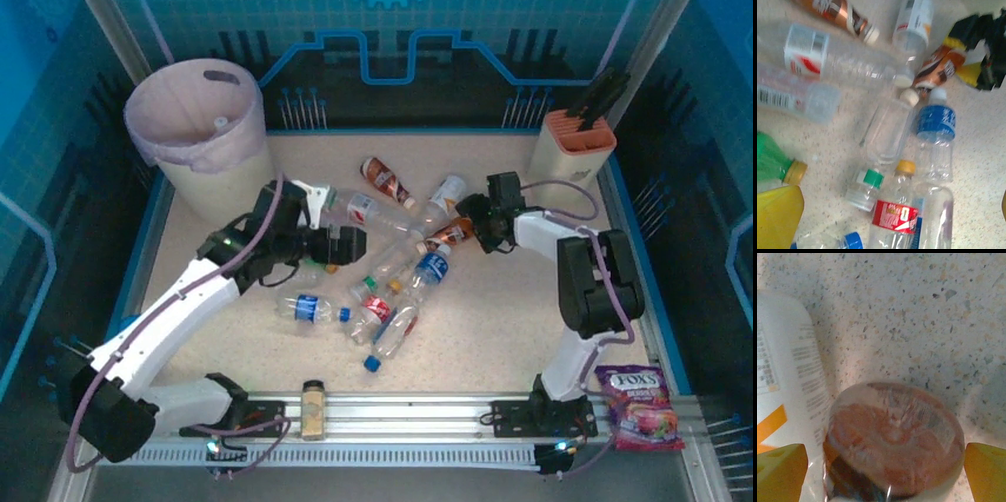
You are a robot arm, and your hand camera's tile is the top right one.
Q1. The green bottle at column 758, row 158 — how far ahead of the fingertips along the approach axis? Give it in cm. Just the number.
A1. 10.6

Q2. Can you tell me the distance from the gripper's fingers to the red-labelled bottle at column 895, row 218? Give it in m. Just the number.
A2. 0.178

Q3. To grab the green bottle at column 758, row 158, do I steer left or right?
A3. left

